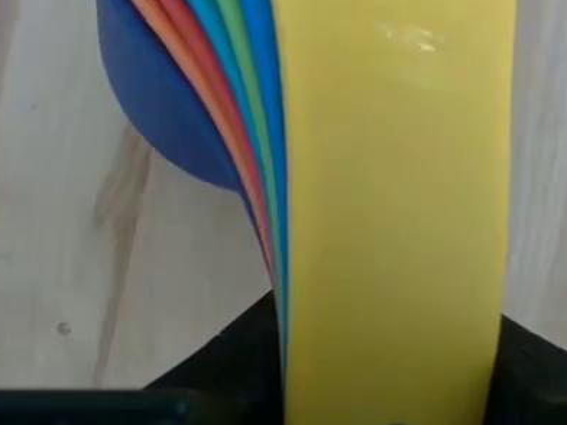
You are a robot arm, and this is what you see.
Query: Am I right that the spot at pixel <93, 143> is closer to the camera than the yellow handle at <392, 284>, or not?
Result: no
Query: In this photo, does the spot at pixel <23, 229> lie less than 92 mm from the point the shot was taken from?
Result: no
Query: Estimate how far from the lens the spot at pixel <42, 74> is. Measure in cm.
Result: 14.2 cm
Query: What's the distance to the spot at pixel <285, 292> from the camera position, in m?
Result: 0.064 m
